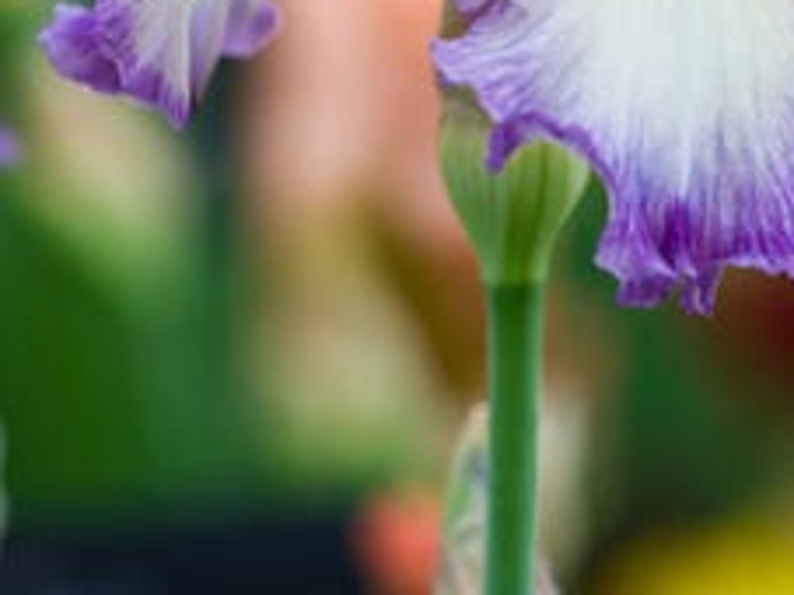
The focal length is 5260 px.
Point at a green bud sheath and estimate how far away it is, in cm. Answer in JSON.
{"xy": [508, 194], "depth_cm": 72.7}
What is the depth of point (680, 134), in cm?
67.7
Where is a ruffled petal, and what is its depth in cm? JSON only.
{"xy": [687, 47], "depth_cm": 68.6}
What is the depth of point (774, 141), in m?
0.680
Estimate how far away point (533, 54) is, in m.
0.678
